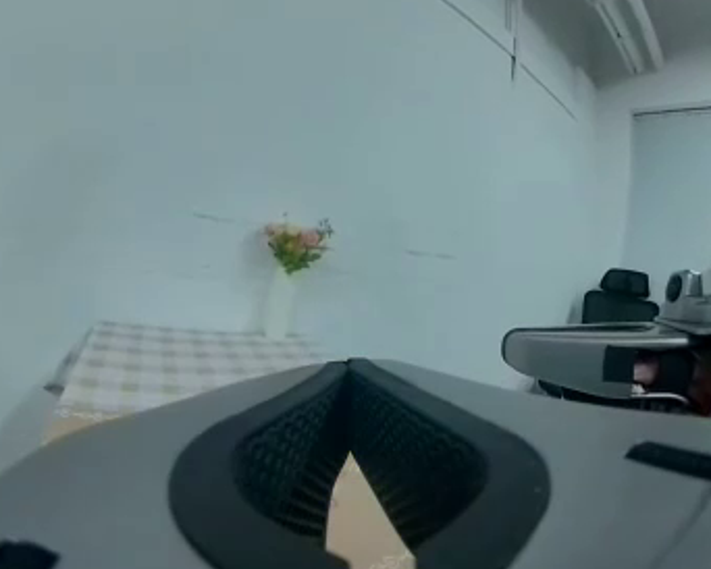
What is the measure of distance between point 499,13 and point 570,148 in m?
1.026

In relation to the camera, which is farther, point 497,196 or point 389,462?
point 497,196

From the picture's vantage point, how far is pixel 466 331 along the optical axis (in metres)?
1.446

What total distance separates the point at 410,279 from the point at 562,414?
1.111 m

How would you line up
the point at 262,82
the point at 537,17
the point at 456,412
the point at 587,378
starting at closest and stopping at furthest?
1. the point at 456,412
2. the point at 587,378
3. the point at 262,82
4. the point at 537,17

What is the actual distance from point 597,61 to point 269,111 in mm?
2938

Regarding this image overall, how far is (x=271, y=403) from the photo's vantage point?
88mm

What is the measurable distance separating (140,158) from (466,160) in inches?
46.19

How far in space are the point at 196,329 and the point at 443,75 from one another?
1252 millimetres

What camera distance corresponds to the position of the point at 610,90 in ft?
6.196

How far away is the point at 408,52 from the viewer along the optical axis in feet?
3.060

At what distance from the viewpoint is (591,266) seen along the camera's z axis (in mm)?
2283

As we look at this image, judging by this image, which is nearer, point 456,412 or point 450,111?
point 456,412

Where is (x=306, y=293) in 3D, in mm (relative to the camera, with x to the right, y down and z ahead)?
(-148, 30, 958)

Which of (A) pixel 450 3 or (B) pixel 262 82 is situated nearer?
(B) pixel 262 82

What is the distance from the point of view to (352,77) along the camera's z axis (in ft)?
2.787

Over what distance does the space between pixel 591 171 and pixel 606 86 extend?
823mm

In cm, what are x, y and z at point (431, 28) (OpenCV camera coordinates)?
(31.7, -99.3, 95.9)

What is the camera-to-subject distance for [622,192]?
2.080 metres

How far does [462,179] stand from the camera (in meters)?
1.210

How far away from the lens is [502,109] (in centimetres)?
127.4

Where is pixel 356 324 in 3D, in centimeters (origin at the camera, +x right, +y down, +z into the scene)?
(0.4, 13.9, 109.0)

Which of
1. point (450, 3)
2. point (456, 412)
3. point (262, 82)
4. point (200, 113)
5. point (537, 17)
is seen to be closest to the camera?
point (456, 412)
